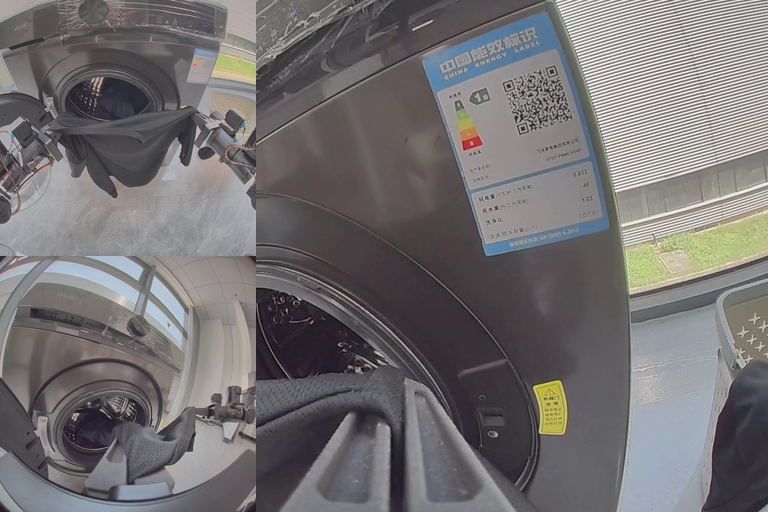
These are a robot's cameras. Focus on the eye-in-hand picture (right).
Looking through the camera, point <376, 46> is about 13 cm away.
Looking through the camera, point <525, 146> is about 15 cm away.
Looking through the camera, point <643, 9> is about 72 cm away.
